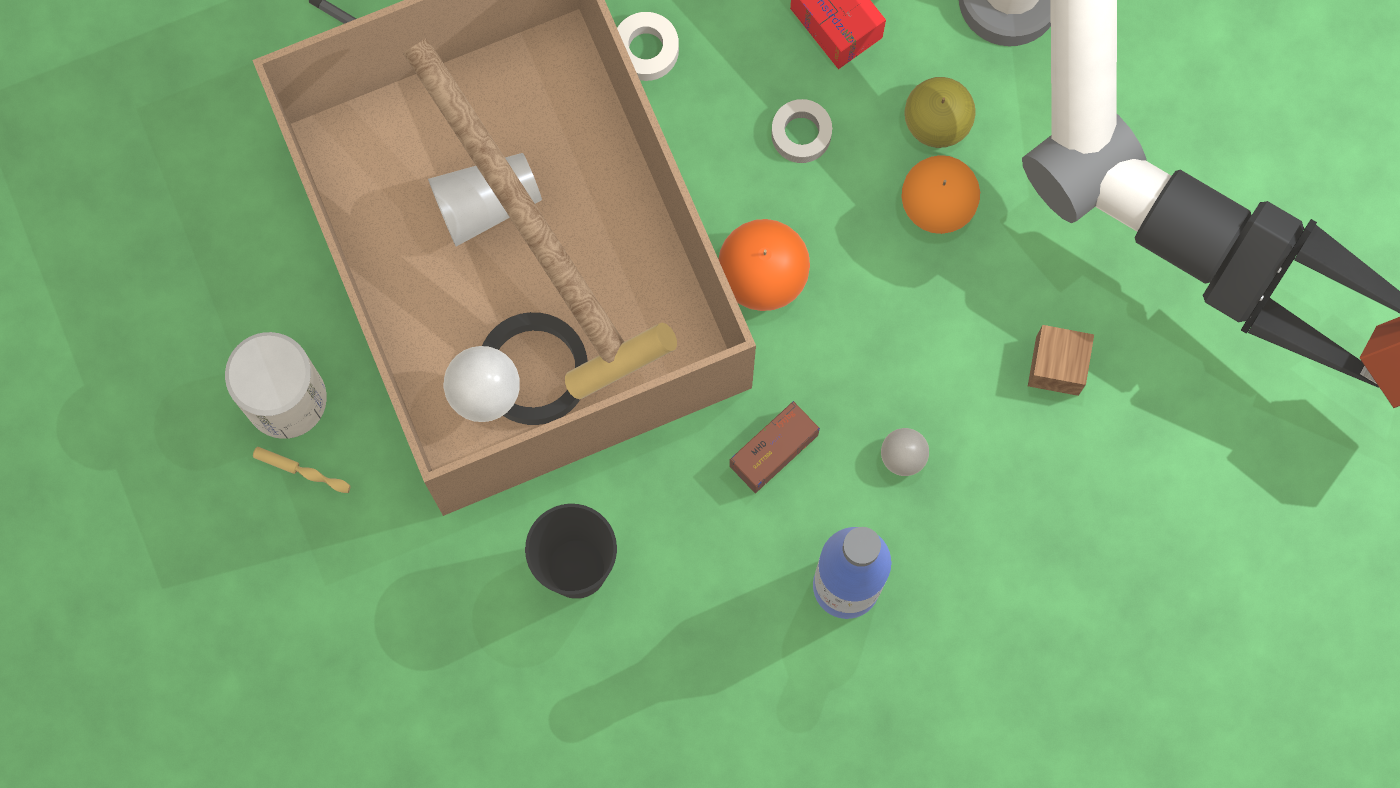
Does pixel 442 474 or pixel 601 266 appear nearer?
pixel 442 474

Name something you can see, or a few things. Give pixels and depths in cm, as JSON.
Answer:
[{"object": "box", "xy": [774, 447], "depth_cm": 237.7}, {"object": "hammer", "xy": [540, 238], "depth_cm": 232.5}]

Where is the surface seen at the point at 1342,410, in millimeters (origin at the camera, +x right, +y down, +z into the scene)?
(579, 15, 2421)

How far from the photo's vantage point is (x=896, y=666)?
7.784 ft

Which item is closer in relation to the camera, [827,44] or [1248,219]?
[1248,219]

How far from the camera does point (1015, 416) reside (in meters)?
2.420

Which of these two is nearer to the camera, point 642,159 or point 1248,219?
point 1248,219

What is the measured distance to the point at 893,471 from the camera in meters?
2.384

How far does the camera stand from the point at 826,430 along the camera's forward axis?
2417 mm

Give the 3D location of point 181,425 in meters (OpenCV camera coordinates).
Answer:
(-0.466, 0.028, 2.417)

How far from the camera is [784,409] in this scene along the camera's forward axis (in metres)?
2.384

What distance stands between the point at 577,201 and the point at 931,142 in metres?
0.327

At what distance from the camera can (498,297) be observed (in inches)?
96.04

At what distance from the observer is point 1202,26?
8.194ft

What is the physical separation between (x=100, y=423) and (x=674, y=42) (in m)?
0.626

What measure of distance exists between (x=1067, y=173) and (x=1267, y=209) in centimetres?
16.8

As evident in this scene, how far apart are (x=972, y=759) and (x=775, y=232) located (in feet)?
1.624

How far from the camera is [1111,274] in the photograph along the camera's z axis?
2.448 meters
